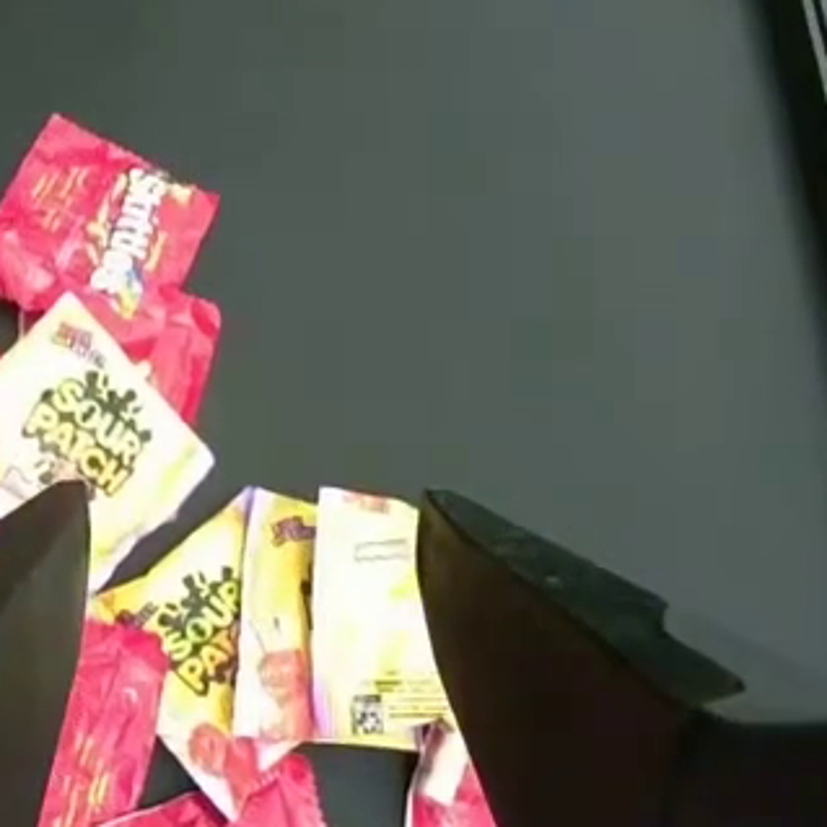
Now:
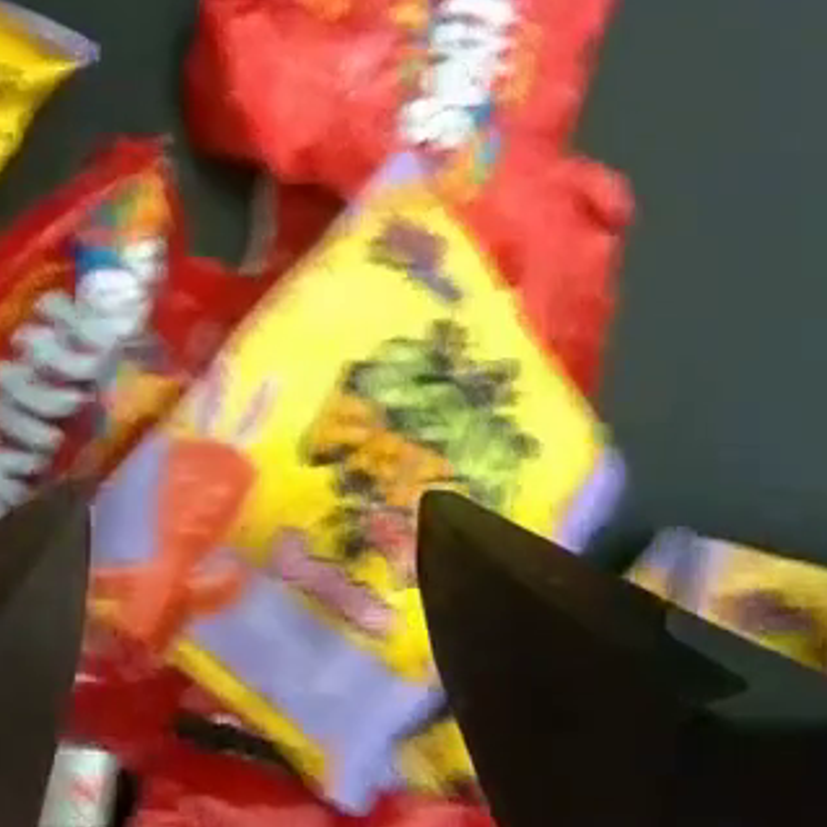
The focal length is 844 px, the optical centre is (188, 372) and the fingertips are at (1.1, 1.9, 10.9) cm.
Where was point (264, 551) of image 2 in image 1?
[2, 477]
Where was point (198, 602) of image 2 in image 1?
out of view
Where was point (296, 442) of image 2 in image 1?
[19, 427]
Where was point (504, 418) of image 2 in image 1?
[128, 419]
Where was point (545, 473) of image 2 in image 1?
[155, 449]
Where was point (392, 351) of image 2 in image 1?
[67, 385]
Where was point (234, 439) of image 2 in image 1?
out of view
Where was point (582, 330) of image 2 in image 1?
[191, 382]
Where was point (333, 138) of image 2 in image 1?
[53, 289]
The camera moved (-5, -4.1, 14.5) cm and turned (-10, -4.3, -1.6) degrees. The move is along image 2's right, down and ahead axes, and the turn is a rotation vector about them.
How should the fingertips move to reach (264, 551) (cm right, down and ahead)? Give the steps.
Match in image 1: (2, 477)
Lens distortion: small
Corrected for the turn = (2, 477) rotated by (10, 4.3, 1.6) degrees = (68, 324)
Shift in y = 324 − 551 = -227 px
Pixels from centre = 324 − 372 = -48 px
Depth = (focal length × move down − pixels from centre × move ahead) / shift = (844 × (-4.1) − (-48) × 14.5) / (-227) = (-3460.4 − (-696)) / (-227) = -2764.4 / (-227) = 12.2 cm
Right of the camera = (x − centre x) × depth / focal length = (264 − 188) × 12.2 / 844 = 1.1 cm
Down from the camera = (y − centre y) × depth / focal length = (551 − 372) × 12.2 / 844 = 2.6 cm
From the fingertips = (right, down, depth) − fingertips = (1.1, 2.6, 12.2) − (1.1, 1.9, 10.9) = (0.0, 0.7, 1.3) cm
If I closed now, would that point be between the fingertips? maybe
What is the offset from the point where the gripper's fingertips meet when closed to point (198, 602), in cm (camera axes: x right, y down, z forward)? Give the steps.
Match in image 1: out of view, so can't triangulate
Estimated depth ≈ 12.0 cm
Right of the camera = (x − centre x) × depth / focal length = (198 − 188) × 12.0 / 844 = 0.1 cm
Down from the camera = (y − centre y) × depth / focal length = (602 − 372) × 12.0 / 844 = 3.3 cm
From the fingertips = (right, down, depth) − fingertips = (0.1, 3.3, 12.0) − (1.1, 1.9, 10.9) = (-1.0, 1.4, 1.1) cm
If I closed now, would that point be between the fingertips? maybe
